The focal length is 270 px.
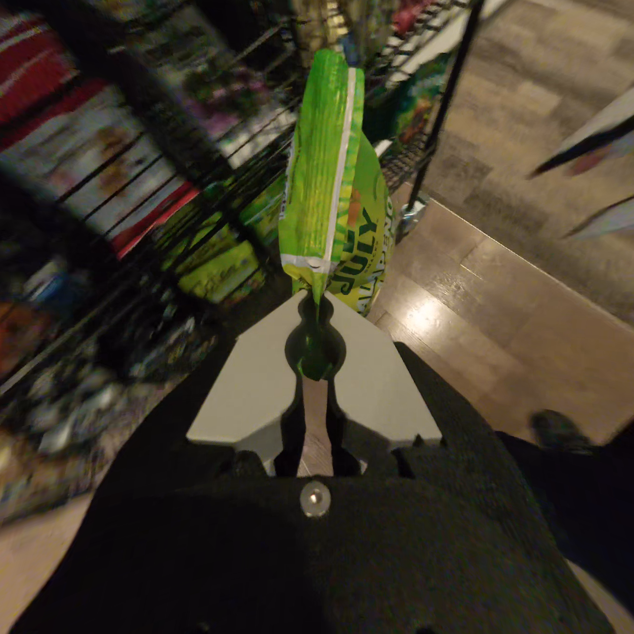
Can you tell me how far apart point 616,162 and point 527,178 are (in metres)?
0.354

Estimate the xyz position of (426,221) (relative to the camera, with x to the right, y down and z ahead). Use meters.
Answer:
(0.451, -0.396, 1.099)

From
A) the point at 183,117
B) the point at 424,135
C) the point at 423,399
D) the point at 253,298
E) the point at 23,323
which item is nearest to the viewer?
the point at 423,399

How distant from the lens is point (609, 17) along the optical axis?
131.7 centimetres

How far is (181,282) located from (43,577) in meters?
1.199

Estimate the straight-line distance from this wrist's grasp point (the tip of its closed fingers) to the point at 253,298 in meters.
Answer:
0.480

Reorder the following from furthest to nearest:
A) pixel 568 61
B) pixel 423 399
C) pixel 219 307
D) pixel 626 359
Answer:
1. pixel 568 61
2. pixel 626 359
3. pixel 219 307
4. pixel 423 399

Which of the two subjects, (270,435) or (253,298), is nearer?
(270,435)

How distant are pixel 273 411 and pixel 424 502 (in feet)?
0.129

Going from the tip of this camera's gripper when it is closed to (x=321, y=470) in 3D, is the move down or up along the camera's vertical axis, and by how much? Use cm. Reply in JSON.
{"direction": "down", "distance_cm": 52.4}

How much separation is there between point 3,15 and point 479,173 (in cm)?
137.6

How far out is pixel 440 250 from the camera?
105.8 cm

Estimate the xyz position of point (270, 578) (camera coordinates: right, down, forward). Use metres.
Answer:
(-0.007, 0.040, 0.041)

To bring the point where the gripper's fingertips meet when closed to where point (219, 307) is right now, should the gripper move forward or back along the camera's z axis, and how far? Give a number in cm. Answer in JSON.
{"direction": "forward", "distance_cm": 36.8}

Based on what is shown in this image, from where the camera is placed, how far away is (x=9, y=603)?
86.1 centimetres

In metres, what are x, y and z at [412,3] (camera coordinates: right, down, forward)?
(0.125, -0.411, 0.349)

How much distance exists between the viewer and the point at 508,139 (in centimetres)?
117.4

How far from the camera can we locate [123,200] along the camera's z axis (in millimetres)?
285

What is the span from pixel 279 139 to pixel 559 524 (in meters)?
0.669

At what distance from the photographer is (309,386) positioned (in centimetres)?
96.0

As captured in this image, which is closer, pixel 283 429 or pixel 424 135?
pixel 283 429

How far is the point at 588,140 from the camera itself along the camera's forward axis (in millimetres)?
191

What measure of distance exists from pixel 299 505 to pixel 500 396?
3.491 ft

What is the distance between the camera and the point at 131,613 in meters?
0.038

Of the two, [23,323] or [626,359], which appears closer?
[23,323]

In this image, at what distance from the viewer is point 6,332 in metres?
0.247

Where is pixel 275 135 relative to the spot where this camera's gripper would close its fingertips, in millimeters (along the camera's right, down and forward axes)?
(-50, -208, 174)
